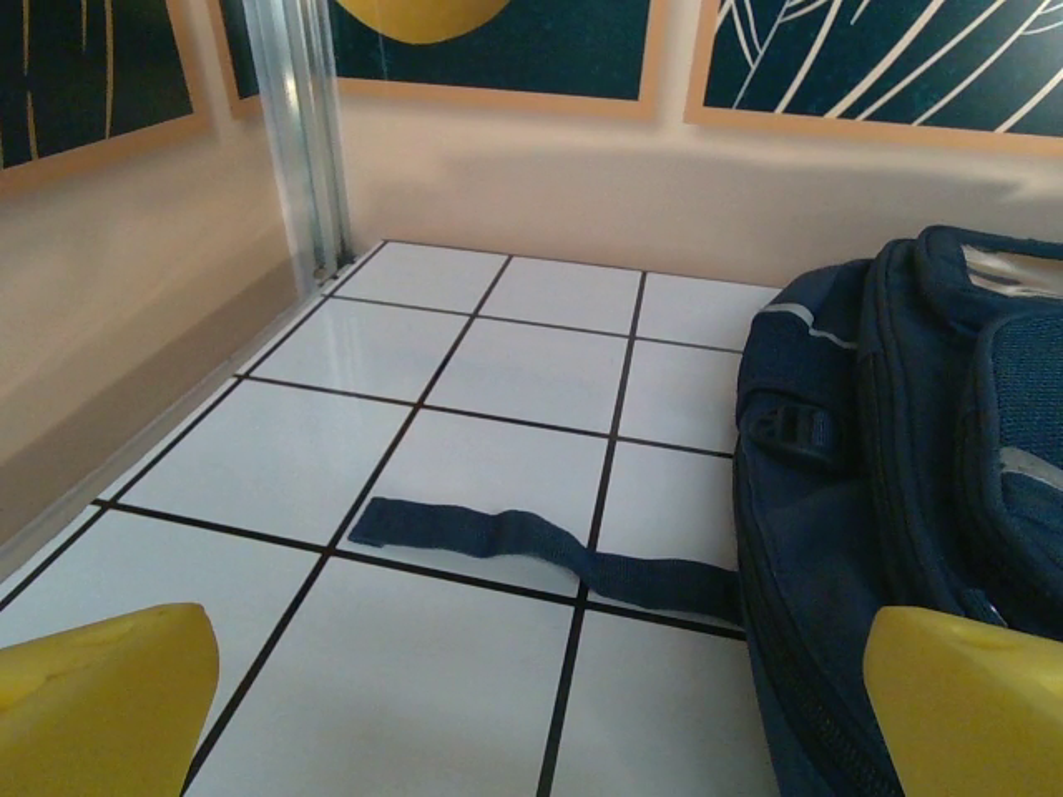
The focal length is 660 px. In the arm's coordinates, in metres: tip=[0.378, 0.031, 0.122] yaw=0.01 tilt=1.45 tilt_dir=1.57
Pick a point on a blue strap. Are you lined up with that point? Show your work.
Blue strap: pixel (535, 533)
Spot straight below the gripper: below the picture
Gap right in the picture ≈ 0.005 m
Gap up in the picture ≈ 0.129 m
Picture right, in the arm's axes = (cos(yaw), sin(yaw)) = (cos(0.01), sin(0.01)) = (1.000, 0.010)
Picture up, in the arm's axes = (-sin(yaw), cos(yaw)) = (-0.010, 1.000)
Move = gap right × picture right + gap up × picture up = 0.005 × (1.000, 0.010) + 0.129 × (-0.010, 1.000) = (0.004, 0.129) m
Goal = tip + move = (0.378, 0.031) + (0.004, 0.129) = (0.382, 0.160) m
Distance to move = √(0.004² + 0.129²) = 0.129 m
Lined up (within 0.02 m)? 0.129 ≥ 0.02, so no
